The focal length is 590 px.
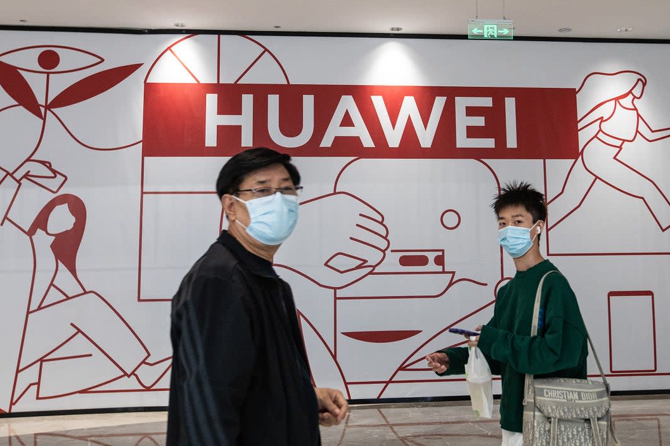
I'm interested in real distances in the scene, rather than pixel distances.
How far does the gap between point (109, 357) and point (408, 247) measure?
9.05ft

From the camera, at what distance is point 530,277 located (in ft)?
6.97

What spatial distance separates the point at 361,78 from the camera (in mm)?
5403

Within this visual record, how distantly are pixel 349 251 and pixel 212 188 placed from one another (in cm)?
133

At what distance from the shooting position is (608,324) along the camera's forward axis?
17.5ft

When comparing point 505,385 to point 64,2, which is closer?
point 505,385

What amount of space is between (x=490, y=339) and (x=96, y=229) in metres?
4.03

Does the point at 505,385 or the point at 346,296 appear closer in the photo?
the point at 505,385

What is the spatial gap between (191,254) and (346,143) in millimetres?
1700

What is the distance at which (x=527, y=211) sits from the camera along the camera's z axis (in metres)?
2.29

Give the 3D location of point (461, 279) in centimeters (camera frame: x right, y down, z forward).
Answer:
(114, 51, 530)

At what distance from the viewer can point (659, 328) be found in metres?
5.36

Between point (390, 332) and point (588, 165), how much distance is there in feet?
7.84

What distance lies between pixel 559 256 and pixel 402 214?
1.48 metres

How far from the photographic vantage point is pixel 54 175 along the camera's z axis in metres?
5.13

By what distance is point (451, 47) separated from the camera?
18.0ft

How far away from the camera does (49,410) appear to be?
4.99 meters

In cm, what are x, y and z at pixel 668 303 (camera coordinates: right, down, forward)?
(305, 73, 538)

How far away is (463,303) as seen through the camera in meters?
5.30

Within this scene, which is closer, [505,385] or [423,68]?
[505,385]

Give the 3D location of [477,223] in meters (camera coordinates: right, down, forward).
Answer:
(1.30, 0.00, 5.34)
